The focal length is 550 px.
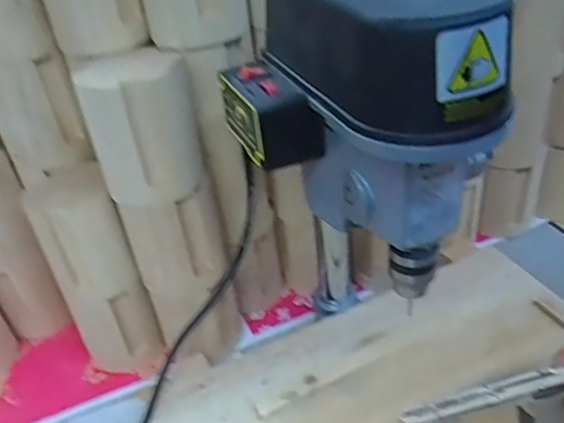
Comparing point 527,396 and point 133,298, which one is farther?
point 133,298

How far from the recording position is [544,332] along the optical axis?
494 millimetres

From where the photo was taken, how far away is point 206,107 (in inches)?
17.18

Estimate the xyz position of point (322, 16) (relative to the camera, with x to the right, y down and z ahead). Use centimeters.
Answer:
(2.1, -10.4, 29.1)

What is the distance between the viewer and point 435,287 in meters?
0.52

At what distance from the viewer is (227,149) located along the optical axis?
455 millimetres

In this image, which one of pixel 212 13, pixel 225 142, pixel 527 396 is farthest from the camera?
pixel 225 142

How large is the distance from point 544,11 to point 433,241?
20.0cm

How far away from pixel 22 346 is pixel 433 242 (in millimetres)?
461

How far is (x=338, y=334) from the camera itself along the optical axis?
0.52 meters

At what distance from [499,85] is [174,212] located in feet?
0.85

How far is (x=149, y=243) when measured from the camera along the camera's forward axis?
44.8 centimetres

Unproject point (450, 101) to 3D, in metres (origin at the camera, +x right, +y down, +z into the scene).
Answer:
(0.078, -0.051, 0.254)

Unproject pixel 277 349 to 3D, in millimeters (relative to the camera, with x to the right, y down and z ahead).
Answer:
(-4, 128, 509)

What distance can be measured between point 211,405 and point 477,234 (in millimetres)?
353

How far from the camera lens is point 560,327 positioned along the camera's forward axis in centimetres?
49.2

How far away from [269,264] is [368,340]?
134 mm

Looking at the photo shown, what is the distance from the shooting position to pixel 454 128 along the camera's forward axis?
0.863ft

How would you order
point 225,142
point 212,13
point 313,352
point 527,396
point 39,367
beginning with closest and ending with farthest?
point 527,396 < point 212,13 < point 225,142 < point 313,352 < point 39,367

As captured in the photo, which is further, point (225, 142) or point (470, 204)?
point (470, 204)

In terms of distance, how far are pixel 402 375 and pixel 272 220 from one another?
19.2cm

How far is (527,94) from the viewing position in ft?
1.85

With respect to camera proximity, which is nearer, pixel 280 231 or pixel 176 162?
pixel 176 162
